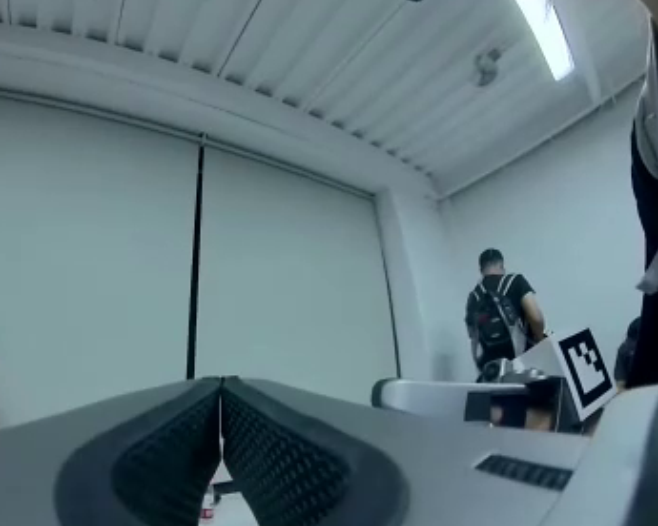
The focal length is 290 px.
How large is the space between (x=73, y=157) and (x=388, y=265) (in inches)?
96.63

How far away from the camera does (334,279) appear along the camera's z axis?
6.937 feet

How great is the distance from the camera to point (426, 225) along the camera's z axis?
2891 millimetres

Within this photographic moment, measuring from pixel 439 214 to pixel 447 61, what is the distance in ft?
5.309

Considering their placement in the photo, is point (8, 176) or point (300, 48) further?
point (300, 48)

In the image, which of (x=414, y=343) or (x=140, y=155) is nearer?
(x=140, y=155)

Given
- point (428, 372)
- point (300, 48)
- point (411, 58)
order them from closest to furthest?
point (300, 48) < point (411, 58) < point (428, 372)

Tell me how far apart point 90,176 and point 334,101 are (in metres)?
1.791

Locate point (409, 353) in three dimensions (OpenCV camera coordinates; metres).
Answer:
(0.634, 0.689, 2.320)

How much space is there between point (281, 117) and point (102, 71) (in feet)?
4.030

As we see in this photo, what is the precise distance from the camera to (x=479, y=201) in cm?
298.5

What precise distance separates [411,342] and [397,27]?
2.165m

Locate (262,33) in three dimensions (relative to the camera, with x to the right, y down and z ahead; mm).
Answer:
(-291, -1369, 1403)

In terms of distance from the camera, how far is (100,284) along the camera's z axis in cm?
104.7

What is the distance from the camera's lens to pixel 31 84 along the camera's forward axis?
870mm

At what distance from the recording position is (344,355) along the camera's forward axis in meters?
1.963

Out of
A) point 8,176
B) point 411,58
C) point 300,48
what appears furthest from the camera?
point 411,58

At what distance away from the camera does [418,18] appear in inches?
59.96

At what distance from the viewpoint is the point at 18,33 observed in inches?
26.64

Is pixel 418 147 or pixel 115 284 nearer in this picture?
pixel 115 284

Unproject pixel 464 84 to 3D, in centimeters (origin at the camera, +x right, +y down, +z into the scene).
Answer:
(114.9, -132.3, 210.8)

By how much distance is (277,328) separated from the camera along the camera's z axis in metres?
1.667

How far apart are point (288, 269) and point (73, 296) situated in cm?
126.0
